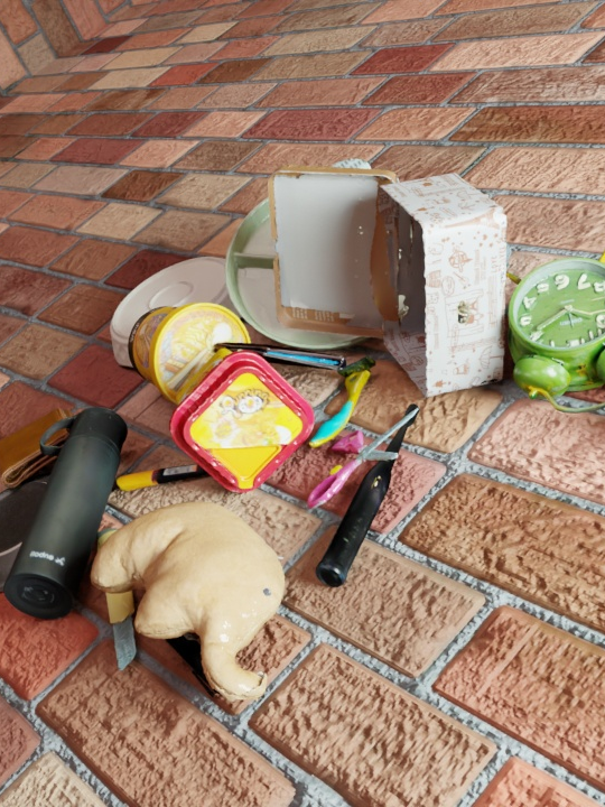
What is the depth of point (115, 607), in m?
0.95
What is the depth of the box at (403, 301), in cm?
99.9
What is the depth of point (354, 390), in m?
1.00
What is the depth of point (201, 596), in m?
0.82
